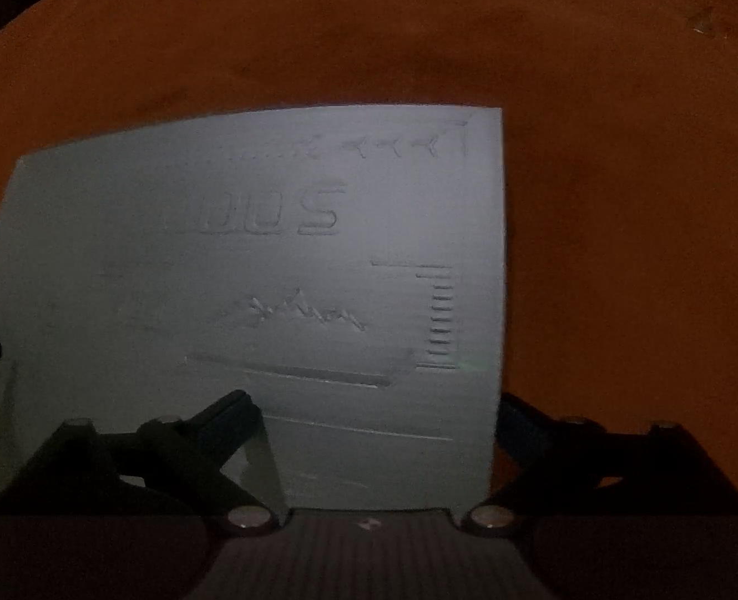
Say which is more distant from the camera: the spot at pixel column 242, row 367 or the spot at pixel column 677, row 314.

The spot at pixel column 677, row 314

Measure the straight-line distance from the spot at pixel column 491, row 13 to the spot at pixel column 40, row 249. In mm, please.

About 316 mm

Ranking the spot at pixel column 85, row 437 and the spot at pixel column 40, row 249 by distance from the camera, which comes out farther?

The spot at pixel column 40, row 249

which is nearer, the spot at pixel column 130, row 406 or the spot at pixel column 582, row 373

The spot at pixel column 130, row 406

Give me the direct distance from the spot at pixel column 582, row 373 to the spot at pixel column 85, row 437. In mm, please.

About 193 mm

